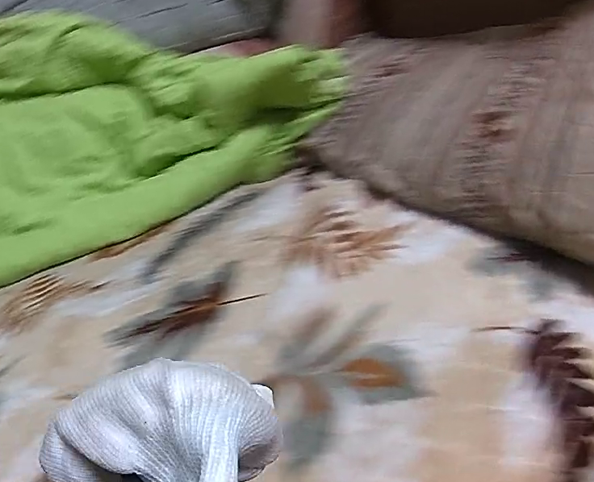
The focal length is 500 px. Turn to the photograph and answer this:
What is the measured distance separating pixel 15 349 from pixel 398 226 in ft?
1.417

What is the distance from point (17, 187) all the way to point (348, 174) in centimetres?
50.1

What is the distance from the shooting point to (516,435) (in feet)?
0.902

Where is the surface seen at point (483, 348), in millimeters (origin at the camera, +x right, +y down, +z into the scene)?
(139, 69, 338)

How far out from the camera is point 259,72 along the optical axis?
674 millimetres

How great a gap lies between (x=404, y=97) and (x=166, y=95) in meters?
0.359

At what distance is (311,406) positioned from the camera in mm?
320

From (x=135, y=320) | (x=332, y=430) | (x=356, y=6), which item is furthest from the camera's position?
(x=356, y=6)

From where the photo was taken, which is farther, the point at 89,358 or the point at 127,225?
the point at 127,225

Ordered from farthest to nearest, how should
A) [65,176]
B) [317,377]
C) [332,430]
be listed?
[65,176] > [317,377] > [332,430]

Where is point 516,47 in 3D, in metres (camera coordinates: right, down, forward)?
(0.292, -0.258, 0.562)

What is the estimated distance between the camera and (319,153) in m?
0.693

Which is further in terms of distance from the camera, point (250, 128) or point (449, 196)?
point (250, 128)

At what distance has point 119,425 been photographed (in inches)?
4.29

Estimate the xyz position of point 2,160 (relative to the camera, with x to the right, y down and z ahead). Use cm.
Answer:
(-46.3, -15.5, 70.5)

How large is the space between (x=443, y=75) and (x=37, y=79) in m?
0.656

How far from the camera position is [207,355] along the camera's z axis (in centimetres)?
39.0

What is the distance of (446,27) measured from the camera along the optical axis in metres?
0.754

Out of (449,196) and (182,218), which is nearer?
(449,196)

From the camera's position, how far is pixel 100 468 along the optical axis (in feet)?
0.350

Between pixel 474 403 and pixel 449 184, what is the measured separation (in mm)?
267

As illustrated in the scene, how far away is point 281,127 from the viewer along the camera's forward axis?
730 mm

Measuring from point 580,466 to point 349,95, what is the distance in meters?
0.580
